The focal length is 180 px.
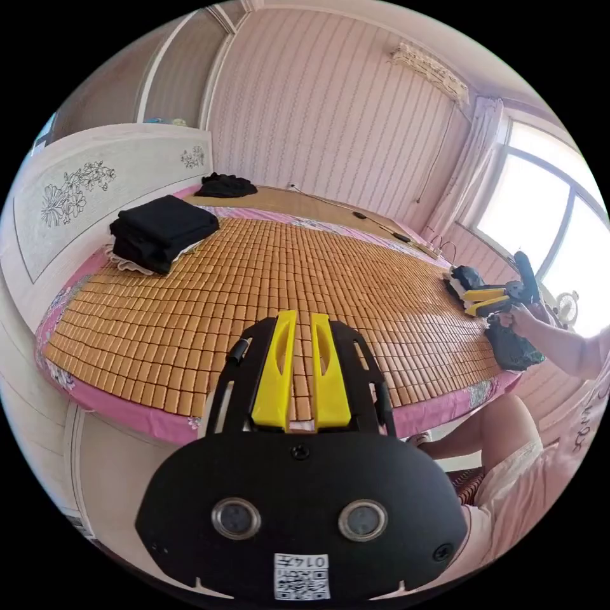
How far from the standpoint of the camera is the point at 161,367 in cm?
26.0

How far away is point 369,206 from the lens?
191.6 centimetres

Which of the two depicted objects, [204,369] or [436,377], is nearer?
[204,369]

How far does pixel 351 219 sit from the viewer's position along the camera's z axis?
132.4 centimetres

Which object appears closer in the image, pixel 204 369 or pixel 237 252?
pixel 204 369

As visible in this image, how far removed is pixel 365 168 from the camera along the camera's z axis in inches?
62.01

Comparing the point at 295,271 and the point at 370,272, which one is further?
the point at 370,272

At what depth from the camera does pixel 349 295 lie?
0.570m

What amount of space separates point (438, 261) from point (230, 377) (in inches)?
68.47

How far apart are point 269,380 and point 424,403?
17.76 inches

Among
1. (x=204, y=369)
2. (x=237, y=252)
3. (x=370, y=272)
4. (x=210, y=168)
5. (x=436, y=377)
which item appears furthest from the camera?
(x=210, y=168)

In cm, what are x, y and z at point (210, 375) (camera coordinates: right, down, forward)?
(-17.7, 11.7, 28.5)

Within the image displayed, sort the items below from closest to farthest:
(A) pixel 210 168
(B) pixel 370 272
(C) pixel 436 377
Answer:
(C) pixel 436 377
(B) pixel 370 272
(A) pixel 210 168

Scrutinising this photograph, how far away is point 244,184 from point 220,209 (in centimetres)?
66.5

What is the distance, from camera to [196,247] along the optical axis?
0.552 meters

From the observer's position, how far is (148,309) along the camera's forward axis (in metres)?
0.333

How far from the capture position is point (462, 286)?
0.757 meters

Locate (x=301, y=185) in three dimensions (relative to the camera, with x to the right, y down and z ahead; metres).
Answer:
(-0.065, -1.402, 1.713)

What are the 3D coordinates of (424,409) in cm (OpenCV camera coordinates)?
(28.0, 23.5, 33.7)

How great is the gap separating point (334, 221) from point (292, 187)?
0.998m

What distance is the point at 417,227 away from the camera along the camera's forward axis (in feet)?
6.872

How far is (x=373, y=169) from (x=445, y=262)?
4.253 feet

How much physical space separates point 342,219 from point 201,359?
1321 millimetres
